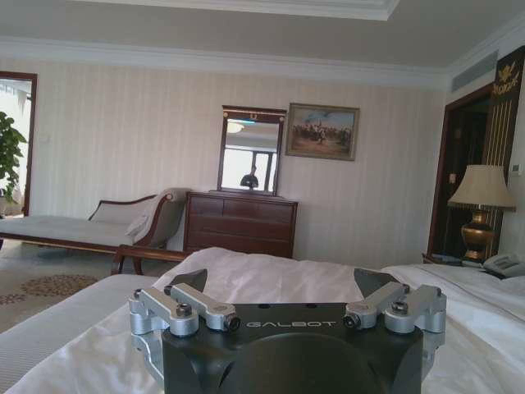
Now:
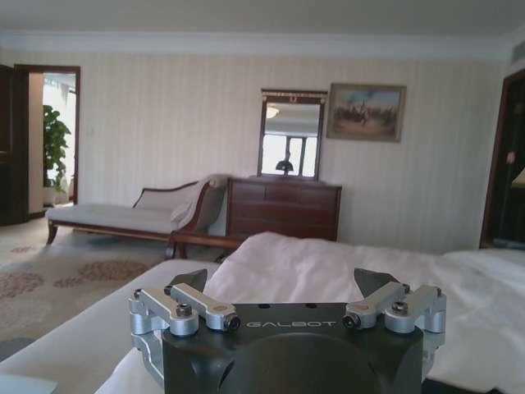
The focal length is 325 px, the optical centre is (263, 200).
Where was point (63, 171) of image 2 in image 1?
[15, 180]
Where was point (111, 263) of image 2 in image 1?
[60, 278]
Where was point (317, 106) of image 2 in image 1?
[277, 124]
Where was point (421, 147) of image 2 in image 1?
[373, 166]
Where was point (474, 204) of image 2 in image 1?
[421, 221]
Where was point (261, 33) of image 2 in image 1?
[223, 51]
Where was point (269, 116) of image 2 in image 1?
[232, 132]
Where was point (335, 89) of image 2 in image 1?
[293, 109]
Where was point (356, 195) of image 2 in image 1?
[313, 211]
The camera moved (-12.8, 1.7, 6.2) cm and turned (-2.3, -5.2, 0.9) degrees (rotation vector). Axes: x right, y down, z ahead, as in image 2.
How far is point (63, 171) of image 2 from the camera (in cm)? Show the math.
In image 1: (15, 180)
Lens distortion: small
Without the rotation = (15, 180) rotated by (2.3, 5.2, -0.9) degrees = (58, 172)
Disparity in x = 58 - 63 = -5 px, too small to triangulate
Depth by eye ~ 464.9 cm
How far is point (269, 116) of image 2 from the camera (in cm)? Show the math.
In image 1: (232, 132)
Lens distortion: small
Without the rotation = (232, 132) rotated by (2.3, 5.2, -0.9) degrees = (260, 119)
Disparity in x = 260 - 269 = -9 px, too small to triangulate
Depth by eye ~ 361.7 cm
